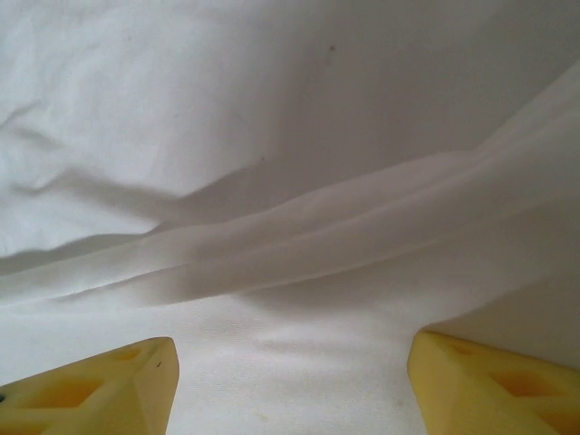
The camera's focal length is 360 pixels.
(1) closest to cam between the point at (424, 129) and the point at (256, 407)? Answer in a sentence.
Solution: The point at (424, 129) sits closer.
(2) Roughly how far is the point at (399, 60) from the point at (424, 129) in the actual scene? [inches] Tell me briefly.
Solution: Around 0.7 in, point to point.
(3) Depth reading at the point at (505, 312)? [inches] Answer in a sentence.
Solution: It's about 3.3 in away.
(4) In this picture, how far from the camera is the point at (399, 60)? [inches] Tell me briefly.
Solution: 3.4 in from the camera.
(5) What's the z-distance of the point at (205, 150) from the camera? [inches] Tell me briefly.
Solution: Estimated at 4.6 in.
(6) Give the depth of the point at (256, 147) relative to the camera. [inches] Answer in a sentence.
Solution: Its depth is about 4.2 in.
